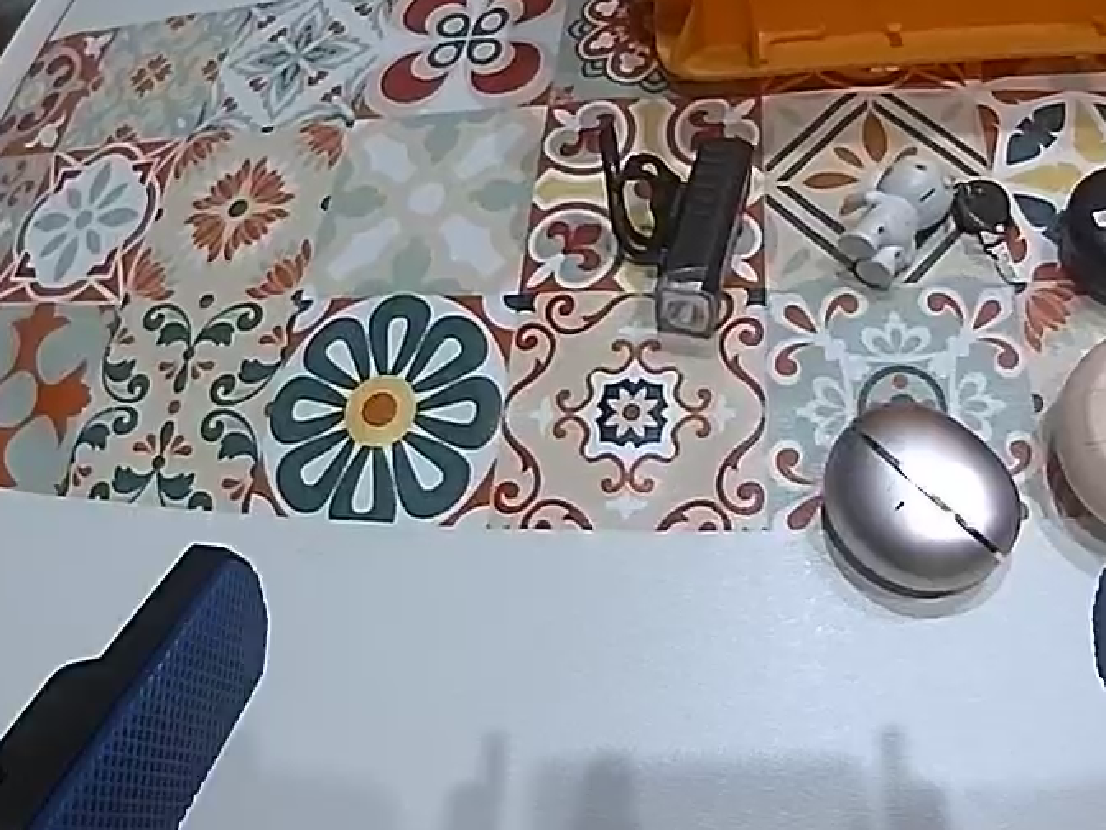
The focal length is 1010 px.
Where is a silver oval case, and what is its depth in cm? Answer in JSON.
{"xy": [919, 509], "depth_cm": 28.5}
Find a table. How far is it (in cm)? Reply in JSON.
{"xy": [529, 797], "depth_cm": 27.1}
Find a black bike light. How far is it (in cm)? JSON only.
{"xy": [693, 237], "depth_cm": 34.9}
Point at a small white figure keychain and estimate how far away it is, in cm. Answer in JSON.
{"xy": [899, 221], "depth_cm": 35.4}
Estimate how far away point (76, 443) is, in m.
0.356
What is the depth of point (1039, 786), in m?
0.256
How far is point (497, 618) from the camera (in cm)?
30.5
